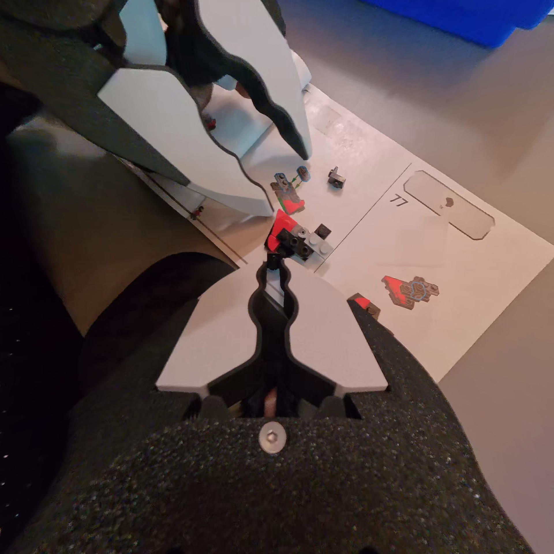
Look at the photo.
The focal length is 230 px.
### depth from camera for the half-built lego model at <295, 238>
13.8 cm

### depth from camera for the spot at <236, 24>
9.4 cm

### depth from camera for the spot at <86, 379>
14.1 cm

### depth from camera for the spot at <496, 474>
12.1 cm

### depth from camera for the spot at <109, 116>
8.5 cm

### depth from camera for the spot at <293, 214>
15.3 cm

